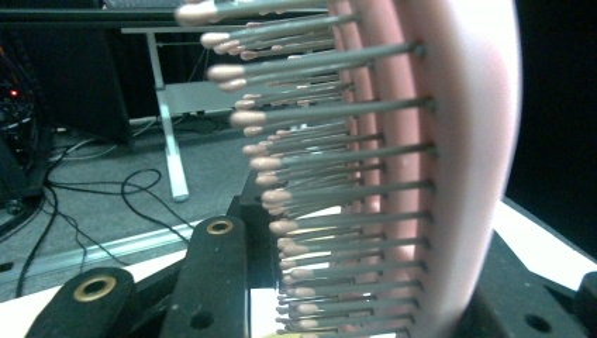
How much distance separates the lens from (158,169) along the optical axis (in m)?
1.511

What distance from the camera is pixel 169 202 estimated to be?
1335mm

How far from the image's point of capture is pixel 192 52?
4.964ft

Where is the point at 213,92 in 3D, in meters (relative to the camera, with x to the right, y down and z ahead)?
(-0.439, -0.397, 1.571)

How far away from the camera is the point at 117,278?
0.061 meters

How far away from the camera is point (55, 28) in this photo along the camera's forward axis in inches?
27.91

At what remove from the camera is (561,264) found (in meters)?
0.395

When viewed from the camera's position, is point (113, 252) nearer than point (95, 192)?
Yes

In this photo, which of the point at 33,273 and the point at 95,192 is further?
the point at 95,192

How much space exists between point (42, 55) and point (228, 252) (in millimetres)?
1825

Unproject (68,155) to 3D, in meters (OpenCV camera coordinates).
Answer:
(-1.173, -0.070, 1.544)

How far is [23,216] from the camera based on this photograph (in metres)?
1.180

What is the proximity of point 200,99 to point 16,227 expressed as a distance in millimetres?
910

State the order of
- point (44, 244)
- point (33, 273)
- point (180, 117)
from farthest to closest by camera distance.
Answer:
point (180, 117) > point (44, 244) > point (33, 273)

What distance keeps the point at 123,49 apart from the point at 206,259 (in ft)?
5.737

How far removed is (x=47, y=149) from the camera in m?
1.496

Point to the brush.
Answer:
(423,175)

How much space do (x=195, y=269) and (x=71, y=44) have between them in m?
1.638
